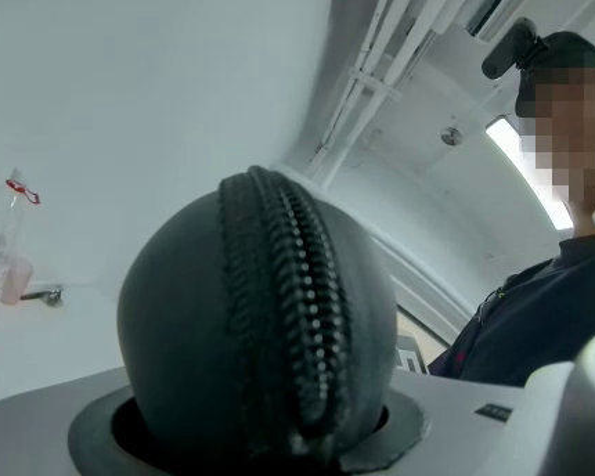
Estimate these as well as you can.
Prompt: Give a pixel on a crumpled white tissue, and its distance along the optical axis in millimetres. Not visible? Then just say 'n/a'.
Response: n/a

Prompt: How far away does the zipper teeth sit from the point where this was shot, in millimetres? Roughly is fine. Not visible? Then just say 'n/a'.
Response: 55 mm

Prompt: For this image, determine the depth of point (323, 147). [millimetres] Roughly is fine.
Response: 2385 mm

